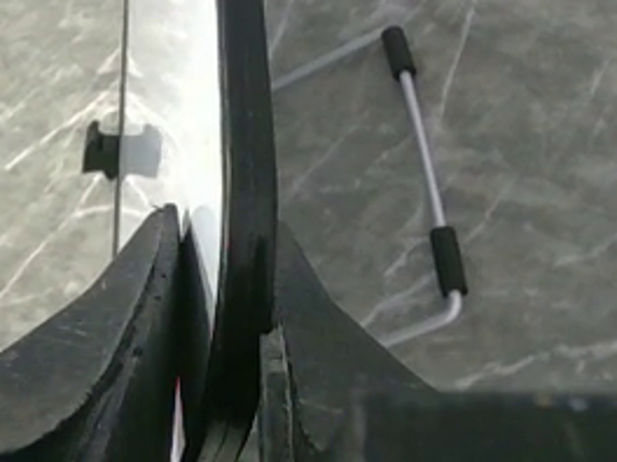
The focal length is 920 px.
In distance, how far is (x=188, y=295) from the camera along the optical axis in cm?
13.9

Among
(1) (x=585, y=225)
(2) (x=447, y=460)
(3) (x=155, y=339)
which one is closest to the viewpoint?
(2) (x=447, y=460)

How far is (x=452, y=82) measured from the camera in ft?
1.299

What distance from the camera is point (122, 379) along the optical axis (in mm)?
86

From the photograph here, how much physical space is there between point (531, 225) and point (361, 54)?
0.425 ft

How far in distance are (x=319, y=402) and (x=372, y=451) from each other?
1.72 inches

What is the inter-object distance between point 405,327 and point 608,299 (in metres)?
0.076

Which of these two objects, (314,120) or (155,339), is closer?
(155,339)

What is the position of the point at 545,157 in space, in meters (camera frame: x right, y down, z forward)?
(0.091, -0.029, 0.357)

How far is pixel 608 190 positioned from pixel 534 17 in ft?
0.298

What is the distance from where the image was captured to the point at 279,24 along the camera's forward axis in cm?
47.1

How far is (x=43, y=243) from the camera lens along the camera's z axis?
500mm

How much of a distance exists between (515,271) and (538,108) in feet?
0.228

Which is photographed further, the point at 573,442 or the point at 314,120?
the point at 314,120

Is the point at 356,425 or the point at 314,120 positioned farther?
the point at 314,120

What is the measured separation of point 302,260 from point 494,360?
22.5cm

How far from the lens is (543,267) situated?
34.0 centimetres

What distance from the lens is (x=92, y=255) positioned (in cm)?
47.4

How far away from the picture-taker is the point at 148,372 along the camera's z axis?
0.097 meters

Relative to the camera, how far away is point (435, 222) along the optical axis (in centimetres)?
37.0

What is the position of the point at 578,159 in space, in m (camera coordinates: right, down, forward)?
(0.101, -0.027, 0.349)

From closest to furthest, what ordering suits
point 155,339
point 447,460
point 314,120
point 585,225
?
point 447,460 < point 155,339 < point 585,225 < point 314,120

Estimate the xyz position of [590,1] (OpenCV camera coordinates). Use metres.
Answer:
(0.116, -0.095, 0.376)
